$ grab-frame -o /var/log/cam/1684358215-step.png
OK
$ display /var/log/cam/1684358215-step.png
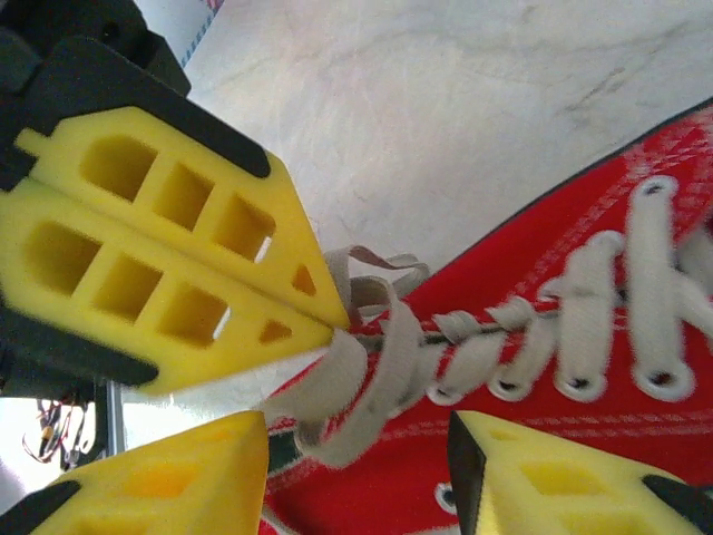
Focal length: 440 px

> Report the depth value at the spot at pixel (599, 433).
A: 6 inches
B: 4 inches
B
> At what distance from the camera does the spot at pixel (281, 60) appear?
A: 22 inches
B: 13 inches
B
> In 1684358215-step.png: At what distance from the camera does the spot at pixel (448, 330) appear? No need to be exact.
4 inches
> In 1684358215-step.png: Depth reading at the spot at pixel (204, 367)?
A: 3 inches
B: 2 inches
A
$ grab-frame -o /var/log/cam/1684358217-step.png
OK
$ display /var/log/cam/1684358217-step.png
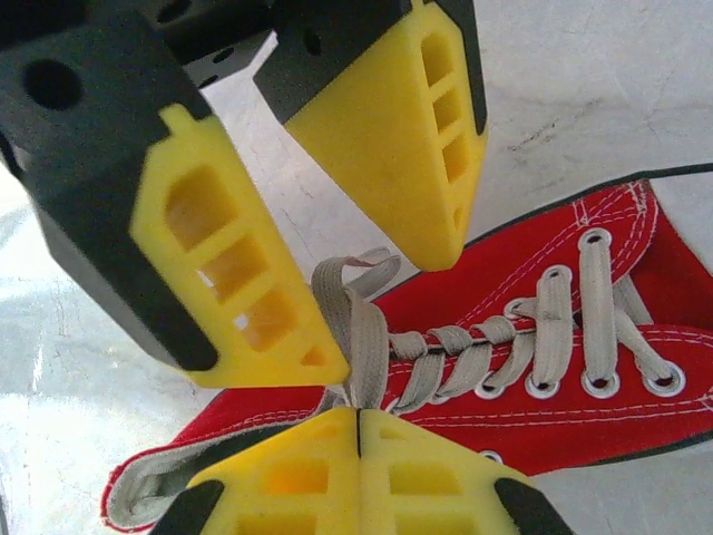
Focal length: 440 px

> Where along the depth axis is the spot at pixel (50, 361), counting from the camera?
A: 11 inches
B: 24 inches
A
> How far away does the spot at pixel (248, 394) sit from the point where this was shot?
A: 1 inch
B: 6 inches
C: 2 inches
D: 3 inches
B
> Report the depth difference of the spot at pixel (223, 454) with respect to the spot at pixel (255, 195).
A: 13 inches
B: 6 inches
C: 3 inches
C
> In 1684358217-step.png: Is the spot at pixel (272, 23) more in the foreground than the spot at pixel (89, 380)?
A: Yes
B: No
A
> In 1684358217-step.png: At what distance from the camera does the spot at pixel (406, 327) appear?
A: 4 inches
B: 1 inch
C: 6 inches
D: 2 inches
C
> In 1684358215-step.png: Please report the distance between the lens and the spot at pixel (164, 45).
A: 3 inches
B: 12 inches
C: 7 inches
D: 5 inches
D
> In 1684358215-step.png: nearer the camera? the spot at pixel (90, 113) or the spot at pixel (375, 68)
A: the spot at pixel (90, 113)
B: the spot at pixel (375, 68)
A
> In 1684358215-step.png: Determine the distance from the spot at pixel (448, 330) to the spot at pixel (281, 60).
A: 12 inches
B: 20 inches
A
